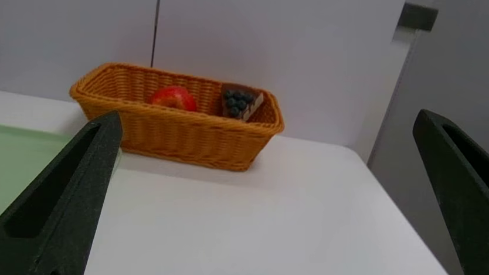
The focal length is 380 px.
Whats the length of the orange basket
26.4 centimetres

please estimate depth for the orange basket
52.9 centimetres

